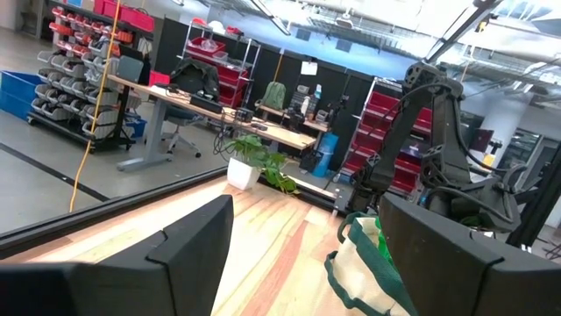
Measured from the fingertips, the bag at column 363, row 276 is 188 mm away.
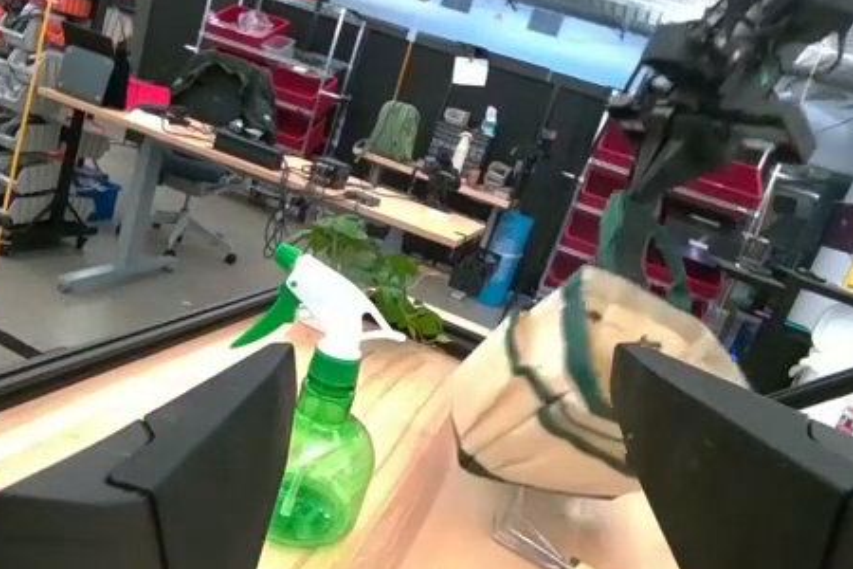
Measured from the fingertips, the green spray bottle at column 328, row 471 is 283 mm away.
